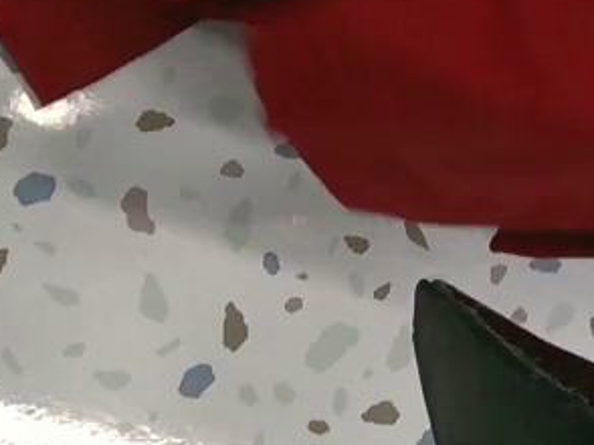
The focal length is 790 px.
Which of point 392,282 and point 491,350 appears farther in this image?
point 392,282

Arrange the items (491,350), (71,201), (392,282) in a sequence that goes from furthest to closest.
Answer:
(392,282) > (71,201) > (491,350)

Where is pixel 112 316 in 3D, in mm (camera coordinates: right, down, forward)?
(-71, 36, 301)

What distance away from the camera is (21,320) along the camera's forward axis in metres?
0.29

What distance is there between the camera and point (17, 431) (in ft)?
0.94

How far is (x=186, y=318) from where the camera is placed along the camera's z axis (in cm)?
31.5

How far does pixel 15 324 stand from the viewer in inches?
11.21

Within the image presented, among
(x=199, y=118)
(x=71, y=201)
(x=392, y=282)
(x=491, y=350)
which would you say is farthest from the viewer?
(x=392, y=282)

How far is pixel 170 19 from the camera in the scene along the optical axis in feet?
1.00

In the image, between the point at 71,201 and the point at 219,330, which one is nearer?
the point at 71,201

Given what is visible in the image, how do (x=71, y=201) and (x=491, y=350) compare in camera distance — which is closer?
(x=491, y=350)

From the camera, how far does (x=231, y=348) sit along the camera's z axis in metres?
0.32

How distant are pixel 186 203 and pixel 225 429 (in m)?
0.09

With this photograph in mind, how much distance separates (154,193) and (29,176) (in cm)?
4.9

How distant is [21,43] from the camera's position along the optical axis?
0.28m

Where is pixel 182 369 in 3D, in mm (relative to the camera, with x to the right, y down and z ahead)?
(-46, 58, 315)

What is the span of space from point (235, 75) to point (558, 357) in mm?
234

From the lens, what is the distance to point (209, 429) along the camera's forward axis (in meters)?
0.32

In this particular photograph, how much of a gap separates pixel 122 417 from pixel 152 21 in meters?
0.15

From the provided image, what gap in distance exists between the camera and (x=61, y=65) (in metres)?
0.29

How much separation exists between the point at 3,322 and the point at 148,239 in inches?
2.46

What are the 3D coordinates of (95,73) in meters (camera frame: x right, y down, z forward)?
(-0.077, -0.057, 0.294)

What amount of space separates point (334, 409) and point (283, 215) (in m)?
0.09
